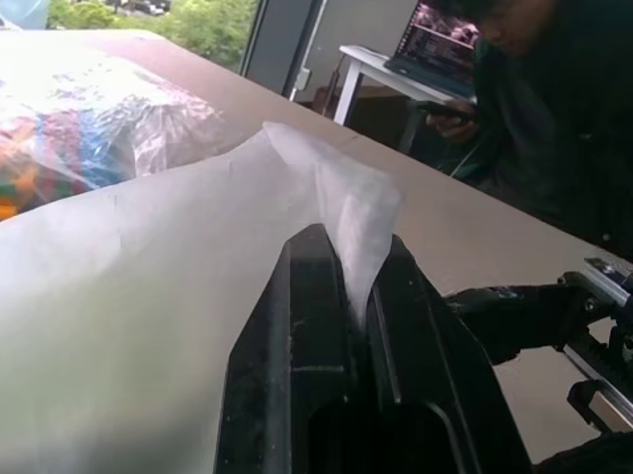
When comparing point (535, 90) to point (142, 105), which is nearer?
point (142, 105)

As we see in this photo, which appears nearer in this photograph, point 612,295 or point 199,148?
point 612,295

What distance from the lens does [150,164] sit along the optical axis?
1.205ft

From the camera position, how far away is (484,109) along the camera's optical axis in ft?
3.21

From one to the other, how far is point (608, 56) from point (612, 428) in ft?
2.98

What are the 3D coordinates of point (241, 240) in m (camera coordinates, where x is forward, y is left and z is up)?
(0.102, 0.015, -0.001)

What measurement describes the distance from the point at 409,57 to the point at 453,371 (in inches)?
53.08

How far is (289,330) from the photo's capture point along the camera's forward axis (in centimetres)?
6.6

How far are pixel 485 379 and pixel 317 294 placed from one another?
0.89 inches

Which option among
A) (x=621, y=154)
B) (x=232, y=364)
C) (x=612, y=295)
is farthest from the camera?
(x=621, y=154)

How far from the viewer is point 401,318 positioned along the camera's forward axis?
2.65 inches

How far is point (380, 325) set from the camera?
67mm

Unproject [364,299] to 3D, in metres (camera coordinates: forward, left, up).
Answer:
(0.072, -0.006, -0.008)

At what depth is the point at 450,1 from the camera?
35.48 inches

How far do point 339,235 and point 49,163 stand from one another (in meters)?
0.27

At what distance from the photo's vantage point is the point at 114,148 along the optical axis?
1.145ft

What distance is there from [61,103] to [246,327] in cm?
35.4

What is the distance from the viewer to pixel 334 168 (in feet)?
0.32

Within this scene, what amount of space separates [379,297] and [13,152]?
280 mm

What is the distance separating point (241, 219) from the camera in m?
0.10

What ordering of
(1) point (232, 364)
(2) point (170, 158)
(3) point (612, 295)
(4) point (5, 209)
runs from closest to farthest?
(1) point (232, 364) → (3) point (612, 295) → (4) point (5, 209) → (2) point (170, 158)

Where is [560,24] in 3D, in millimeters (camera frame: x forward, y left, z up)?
(906, -420, 367)
